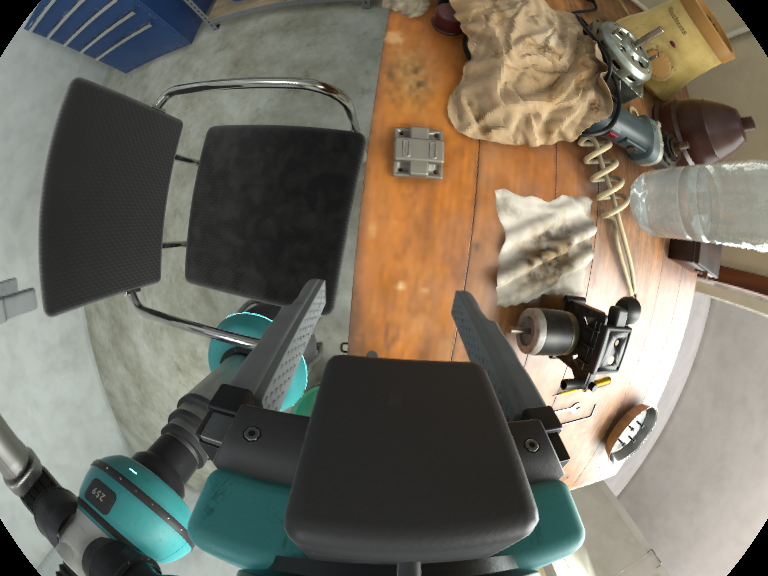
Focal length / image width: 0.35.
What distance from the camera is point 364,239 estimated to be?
0.292m

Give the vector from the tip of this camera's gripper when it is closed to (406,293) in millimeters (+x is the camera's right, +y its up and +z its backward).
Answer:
(22, -1, -135)

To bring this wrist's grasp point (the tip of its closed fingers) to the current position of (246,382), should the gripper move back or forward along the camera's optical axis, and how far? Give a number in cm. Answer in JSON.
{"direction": "back", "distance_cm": 9.1}

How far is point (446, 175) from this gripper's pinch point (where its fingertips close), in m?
0.182

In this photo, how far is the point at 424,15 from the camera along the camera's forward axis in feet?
0.747

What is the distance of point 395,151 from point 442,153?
0.049 meters

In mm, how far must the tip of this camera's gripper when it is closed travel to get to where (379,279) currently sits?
134

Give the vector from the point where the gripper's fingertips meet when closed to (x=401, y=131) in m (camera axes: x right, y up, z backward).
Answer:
(0.015, 0.177, -0.093)

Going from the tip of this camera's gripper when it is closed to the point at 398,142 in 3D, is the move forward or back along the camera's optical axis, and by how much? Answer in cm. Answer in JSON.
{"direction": "forward", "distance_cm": 8.4}

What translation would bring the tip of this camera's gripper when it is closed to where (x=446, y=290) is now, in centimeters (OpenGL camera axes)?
(6.8, 0.3, -13.4)

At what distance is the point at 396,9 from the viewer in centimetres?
22.4

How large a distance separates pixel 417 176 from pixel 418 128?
5.4 cm

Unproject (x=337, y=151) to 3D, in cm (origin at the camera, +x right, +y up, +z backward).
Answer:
(-10.4, 30.6, -54.7)

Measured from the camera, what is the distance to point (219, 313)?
110.9cm

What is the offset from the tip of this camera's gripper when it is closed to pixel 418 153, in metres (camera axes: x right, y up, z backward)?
(0.032, 0.145, -0.086)

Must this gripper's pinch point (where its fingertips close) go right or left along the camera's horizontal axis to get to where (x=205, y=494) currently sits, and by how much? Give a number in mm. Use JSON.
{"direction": "left", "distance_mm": 39}

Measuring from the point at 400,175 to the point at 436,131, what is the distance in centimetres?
6.7

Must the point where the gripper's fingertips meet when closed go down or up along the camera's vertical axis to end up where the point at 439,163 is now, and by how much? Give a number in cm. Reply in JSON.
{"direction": "up", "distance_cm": 13.6}

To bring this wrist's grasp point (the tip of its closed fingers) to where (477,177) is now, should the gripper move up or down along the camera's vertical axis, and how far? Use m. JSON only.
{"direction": "up", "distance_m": 0.131}

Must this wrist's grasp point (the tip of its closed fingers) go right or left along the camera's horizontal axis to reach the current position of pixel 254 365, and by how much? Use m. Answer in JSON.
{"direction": "left", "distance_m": 0.050}
